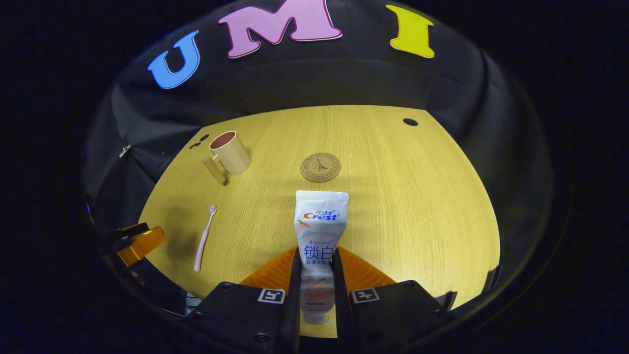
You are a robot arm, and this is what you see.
- Nearer to camera: the spot at pixel (x=224, y=172), or the spot at pixel (x=326, y=102)? Use a full sentence.
- Of the spot at pixel (x=224, y=172) and the spot at pixel (x=326, y=102), the lower depth value goes to the spot at pixel (x=224, y=172).
- Compare the depth of the spot at pixel (x=445, y=233) and the spot at pixel (x=284, y=65); which is closer to the camera? Use a full sentence.
- Of the spot at pixel (x=445, y=233) and the spot at pixel (x=284, y=65), the one in front from the camera's view is the spot at pixel (x=445, y=233).
- Which of the two, the spot at pixel (x=408, y=202) or the spot at pixel (x=197, y=187), is further from the camera? Use a full sentence.
- Measured from the camera, the farther of the spot at pixel (x=408, y=202) and the spot at pixel (x=197, y=187) is the spot at pixel (x=197, y=187).
- how far is the spot at pixel (x=224, y=172) from the spot at pixel (x=408, y=202) in real life
Use a full sentence.
- Measured point to point, the spot at pixel (x=408, y=202) and the spot at pixel (x=224, y=172) are 46.6 centimetres apart.
- How far back from the lens is the spot at pixel (x=320, y=117)? Use a full sentence.
- Seen from the camera, the spot at pixel (x=320, y=117) lies at a depth of 52.6 centimetres.
